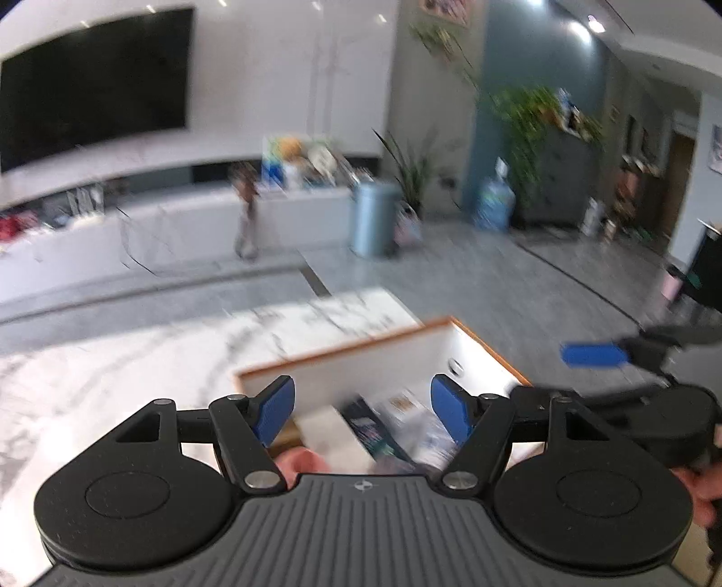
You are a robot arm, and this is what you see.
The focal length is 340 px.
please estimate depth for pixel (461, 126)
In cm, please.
207.0 centimetres.
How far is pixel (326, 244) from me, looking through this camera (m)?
1.889 metres.
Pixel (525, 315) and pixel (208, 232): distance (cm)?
162.0 centimetres.
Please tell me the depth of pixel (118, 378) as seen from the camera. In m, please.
0.418 metres.
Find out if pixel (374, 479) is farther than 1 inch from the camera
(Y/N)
Y.
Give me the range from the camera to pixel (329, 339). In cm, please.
56.6 centimetres.
